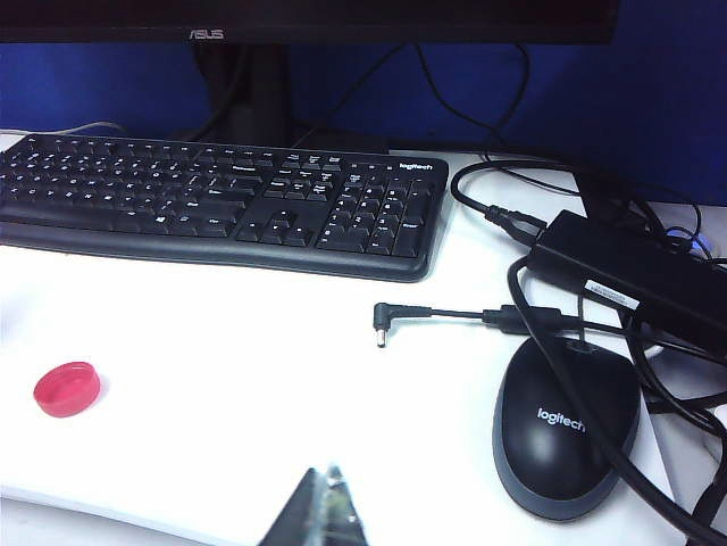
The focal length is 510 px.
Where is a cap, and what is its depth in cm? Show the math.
Position in the image: (66, 388)
Edges: (54, 367), (81, 412)
Apparent span = sqrt((81 - 54)^2 + (412 - 367)^2) = 52 px
True span ≈ 3.1 cm
Distance = focal length * true span / apparent span = 510 * 3.1 / 52 = 30.4 cm
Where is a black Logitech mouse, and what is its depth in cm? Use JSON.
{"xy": [565, 424], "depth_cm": 22.7}
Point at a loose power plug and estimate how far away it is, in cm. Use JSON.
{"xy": [398, 314], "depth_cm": 33.4}
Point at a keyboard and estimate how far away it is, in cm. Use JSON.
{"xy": [216, 199], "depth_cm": 43.6}
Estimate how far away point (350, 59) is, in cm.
57.2
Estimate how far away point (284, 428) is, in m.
0.278
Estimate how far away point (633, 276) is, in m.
0.347
